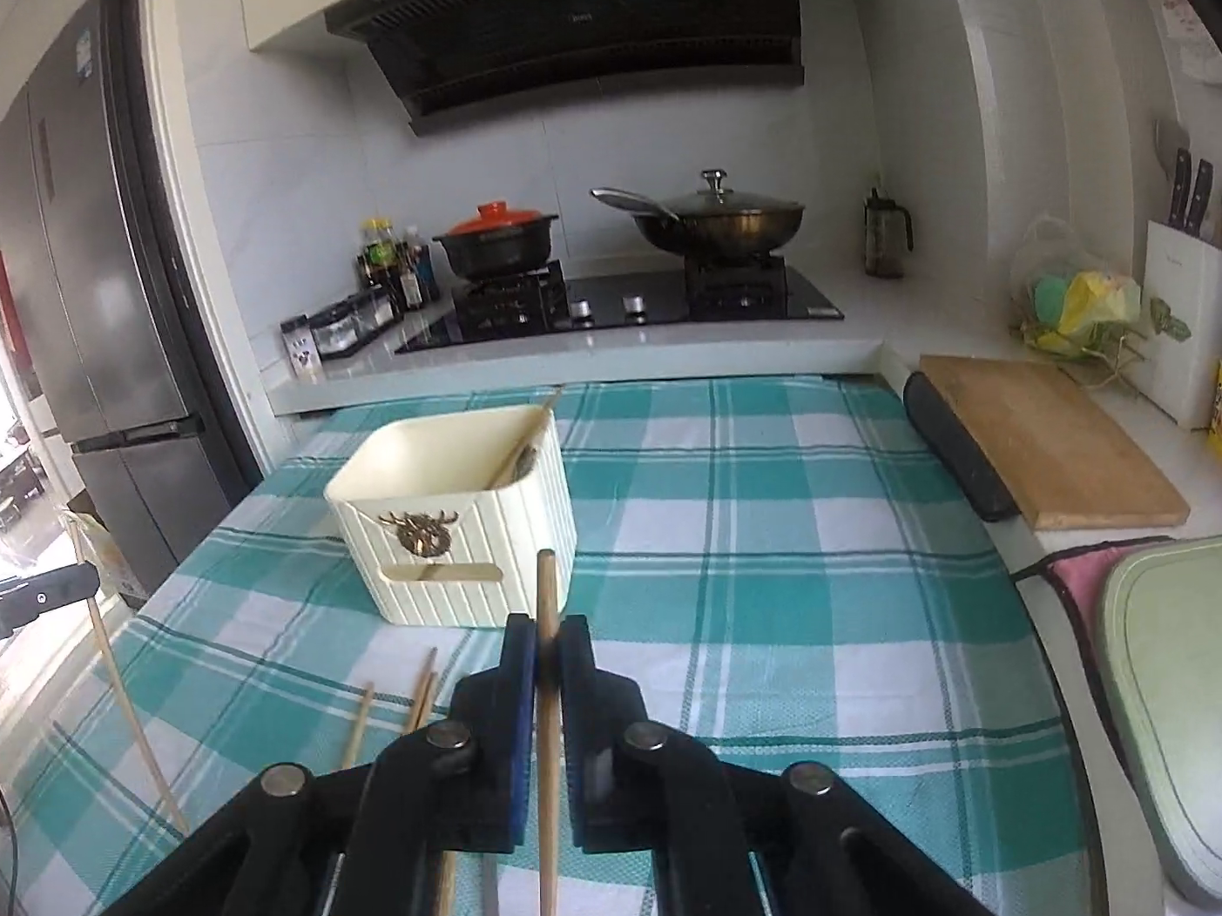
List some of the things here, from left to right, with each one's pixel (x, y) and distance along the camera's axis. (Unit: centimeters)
1. cream plastic basket: [446, 520]; 34.7 cm
2. black pot: [502, 242]; 90.9 cm
3. black pot: [720, 221]; 74.0 cm
4. black gas stove: [763, 287]; 81.8 cm
5. glass pitcher: [888, 225]; 84.4 cm

